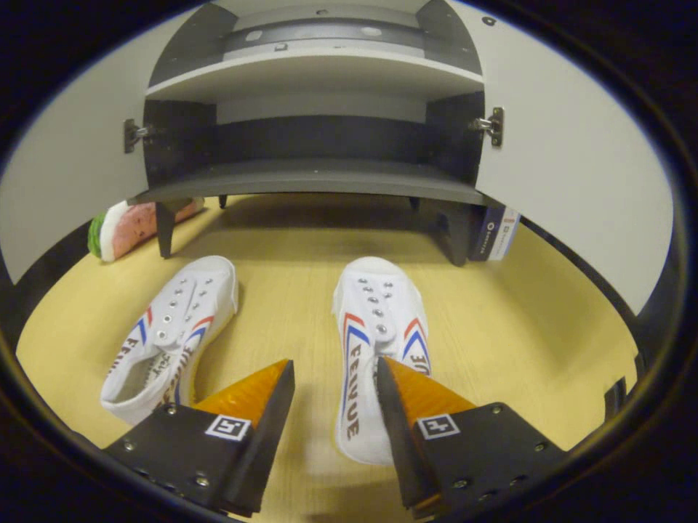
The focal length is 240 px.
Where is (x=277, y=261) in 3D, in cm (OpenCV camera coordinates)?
(-9.8, 0.0, 30.7)

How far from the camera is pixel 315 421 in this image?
0.446ft

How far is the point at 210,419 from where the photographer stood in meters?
0.058

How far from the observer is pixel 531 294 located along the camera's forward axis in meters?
0.270

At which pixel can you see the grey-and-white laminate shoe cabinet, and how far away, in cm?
(314, 178), 24.0 cm

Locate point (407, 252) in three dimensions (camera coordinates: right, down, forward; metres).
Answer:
(0.090, -0.016, 0.350)

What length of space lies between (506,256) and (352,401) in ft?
1.278

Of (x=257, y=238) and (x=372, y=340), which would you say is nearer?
(x=372, y=340)

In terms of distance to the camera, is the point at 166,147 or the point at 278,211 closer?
the point at 166,147

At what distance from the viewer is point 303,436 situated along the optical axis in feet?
0.405

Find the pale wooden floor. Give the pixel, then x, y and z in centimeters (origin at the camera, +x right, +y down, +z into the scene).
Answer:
(524, 341), at (20.9, 10.3, 20.1)

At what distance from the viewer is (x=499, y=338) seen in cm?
20.7

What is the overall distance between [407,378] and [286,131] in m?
0.531

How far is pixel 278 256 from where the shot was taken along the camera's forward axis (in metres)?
0.319

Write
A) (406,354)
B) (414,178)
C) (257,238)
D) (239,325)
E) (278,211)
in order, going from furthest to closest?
(278,211) > (257,238) > (414,178) > (239,325) > (406,354)

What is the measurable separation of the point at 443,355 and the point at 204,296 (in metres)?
0.233

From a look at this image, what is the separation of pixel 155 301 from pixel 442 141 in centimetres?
50.3

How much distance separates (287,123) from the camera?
0.410 metres

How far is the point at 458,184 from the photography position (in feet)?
0.919

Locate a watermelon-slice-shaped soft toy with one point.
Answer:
(121,227)
